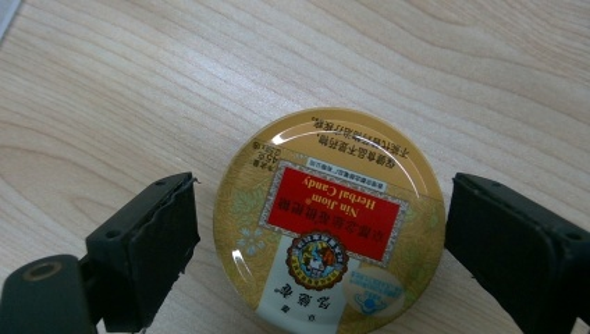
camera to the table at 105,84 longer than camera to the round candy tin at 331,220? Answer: Yes
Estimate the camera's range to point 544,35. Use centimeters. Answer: 11.6 cm
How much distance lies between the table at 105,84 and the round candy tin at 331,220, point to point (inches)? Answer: 4.1 in
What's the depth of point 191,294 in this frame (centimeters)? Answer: 11.5 cm
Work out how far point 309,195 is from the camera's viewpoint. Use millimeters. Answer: 80 mm
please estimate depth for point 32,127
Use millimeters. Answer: 117 mm
